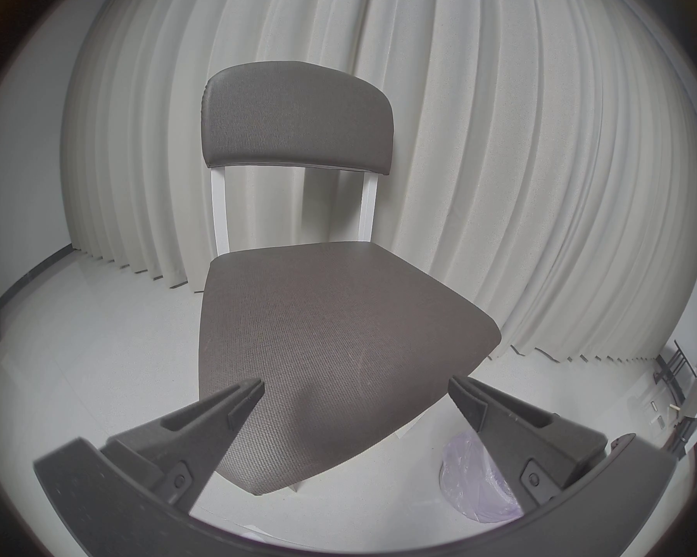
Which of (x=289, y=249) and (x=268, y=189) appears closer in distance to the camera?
(x=289, y=249)

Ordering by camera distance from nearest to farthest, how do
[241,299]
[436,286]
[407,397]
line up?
[407,397] < [241,299] < [436,286]

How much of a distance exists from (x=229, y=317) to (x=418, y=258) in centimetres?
55.2

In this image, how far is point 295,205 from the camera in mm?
589

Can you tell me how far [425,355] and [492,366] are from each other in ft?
2.62

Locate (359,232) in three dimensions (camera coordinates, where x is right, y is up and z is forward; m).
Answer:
(0.029, 0.122, 0.528)

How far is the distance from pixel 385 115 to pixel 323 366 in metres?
0.50

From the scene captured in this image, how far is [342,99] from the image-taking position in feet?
1.03

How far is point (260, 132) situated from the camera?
279 millimetres

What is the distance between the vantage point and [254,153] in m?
0.29

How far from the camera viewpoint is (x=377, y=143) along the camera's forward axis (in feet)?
1.29

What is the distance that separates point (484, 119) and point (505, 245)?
400 mm

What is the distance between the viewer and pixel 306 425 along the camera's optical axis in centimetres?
11.8

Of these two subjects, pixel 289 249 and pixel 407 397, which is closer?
pixel 407 397

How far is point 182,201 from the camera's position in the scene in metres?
0.63

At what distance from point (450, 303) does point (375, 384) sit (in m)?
0.19

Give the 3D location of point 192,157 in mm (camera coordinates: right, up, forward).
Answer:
(-591, 462, 566)

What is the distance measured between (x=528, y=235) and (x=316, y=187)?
695 mm

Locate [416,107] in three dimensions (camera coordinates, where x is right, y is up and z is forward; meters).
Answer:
(0.188, 0.475, 0.435)

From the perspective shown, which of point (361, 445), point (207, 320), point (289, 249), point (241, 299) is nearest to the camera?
point (361, 445)

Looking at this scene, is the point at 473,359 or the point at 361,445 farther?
the point at 473,359

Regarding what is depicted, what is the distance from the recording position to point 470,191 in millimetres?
523

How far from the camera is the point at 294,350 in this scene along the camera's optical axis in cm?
17.4
